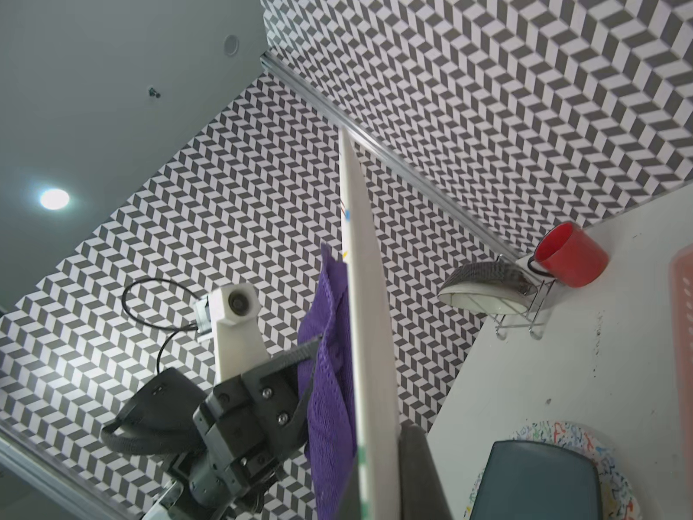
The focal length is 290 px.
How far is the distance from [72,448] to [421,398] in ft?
2.527

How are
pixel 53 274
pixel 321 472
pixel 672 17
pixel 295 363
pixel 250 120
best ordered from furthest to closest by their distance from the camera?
1. pixel 250 120
2. pixel 53 274
3. pixel 672 17
4. pixel 295 363
5. pixel 321 472

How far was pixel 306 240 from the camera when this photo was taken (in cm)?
79.9

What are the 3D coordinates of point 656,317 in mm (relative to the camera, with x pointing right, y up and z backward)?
(389, -67, -335)

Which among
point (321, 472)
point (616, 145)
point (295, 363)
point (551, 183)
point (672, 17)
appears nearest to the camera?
point (321, 472)

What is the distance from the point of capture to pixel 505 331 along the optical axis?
0.610 metres

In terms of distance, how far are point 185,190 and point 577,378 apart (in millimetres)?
908

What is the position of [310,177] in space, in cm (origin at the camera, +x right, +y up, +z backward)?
(-9.7, 21.8, -84.3)

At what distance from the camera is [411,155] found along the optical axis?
0.804 meters

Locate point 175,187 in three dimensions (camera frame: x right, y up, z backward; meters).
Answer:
(-0.441, 0.174, -0.792)

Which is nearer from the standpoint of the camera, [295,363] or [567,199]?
[295,363]

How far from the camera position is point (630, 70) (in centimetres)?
38.3

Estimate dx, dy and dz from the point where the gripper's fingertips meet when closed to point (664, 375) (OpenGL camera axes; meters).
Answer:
(0.340, -0.063, -0.196)

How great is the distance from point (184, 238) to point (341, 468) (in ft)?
2.518

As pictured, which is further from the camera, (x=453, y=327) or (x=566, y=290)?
(x=453, y=327)

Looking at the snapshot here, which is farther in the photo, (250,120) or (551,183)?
(250,120)

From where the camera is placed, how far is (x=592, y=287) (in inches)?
18.31

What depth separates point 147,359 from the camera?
693 mm

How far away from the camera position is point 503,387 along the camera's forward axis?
0.510m

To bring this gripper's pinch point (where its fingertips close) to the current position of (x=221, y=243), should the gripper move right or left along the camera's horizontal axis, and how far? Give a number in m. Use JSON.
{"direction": "left", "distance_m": 0.326}

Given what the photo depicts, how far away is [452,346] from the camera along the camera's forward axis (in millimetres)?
773

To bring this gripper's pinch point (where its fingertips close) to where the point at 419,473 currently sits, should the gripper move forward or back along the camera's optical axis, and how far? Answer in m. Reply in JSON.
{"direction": "back", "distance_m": 0.027}

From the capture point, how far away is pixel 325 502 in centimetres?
8.1

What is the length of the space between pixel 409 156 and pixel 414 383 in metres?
0.577

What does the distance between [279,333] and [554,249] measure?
0.630m

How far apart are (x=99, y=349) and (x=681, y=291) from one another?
979mm

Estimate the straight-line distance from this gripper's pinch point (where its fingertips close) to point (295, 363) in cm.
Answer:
13.4
